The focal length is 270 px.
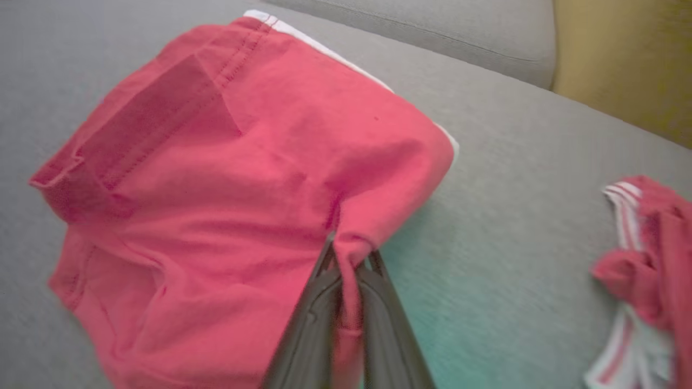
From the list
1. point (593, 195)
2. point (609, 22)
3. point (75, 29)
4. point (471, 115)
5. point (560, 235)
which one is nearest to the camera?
point (560, 235)

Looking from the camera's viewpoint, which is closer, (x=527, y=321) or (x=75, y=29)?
(x=527, y=321)

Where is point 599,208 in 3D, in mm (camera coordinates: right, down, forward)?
(177, -5, 180)

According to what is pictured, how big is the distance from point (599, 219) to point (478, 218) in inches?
3.54

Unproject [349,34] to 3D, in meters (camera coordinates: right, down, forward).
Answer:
(0.004, -0.214, 0.310)

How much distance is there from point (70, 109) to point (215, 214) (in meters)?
0.19

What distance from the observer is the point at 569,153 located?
0.21 m

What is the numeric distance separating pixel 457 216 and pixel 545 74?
422 mm

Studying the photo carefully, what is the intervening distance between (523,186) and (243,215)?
18.3 cm

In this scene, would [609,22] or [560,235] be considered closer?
[560,235]

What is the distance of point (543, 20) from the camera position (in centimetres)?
49.5

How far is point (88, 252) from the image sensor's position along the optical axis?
0.413 ft

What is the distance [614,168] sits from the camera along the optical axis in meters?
0.21

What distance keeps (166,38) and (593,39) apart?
57.7 centimetres

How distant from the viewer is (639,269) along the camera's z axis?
13.1 centimetres

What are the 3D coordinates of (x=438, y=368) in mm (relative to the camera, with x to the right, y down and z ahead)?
(42, 70, 121)

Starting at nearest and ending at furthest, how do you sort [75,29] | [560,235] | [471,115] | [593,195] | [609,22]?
1. [560,235]
2. [593,195]
3. [471,115]
4. [75,29]
5. [609,22]

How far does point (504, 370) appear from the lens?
12.2 centimetres

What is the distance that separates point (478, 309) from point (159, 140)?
181 millimetres

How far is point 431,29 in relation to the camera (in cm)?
41.6

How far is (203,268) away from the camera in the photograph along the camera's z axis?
0.12m

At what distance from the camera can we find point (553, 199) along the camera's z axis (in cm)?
18.0
